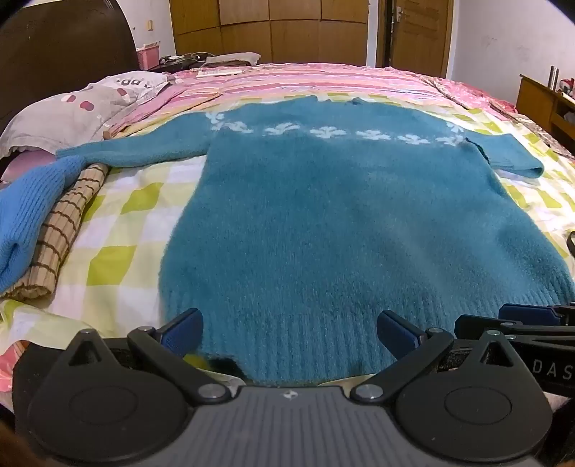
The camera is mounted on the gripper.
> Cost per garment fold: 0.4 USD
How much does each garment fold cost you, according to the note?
Each garment fold costs 0.4 USD.
> The point seen at x=61, y=230 is how far from point x=306, y=114? Use inches.
16.5
> What is the distance between the pillow seen at x=79, y=108 and the fuzzy teal sweater seen at x=323, y=223, measured point to point? Use inches.
23.3
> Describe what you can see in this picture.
A fuzzy teal sweater is spread out on a bed with patterned bedding, with pillows to the left, wooden panels behind it and black gripper parts in the foreground.
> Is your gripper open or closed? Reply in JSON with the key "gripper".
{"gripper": "open"}
> Where along the depth axis is the fuzzy teal sweater seen at x=323, y=223, counting from the camera? Use inches.
9.7
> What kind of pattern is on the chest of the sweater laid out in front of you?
It has a row of white snowflake-like shapes across the upper chest.
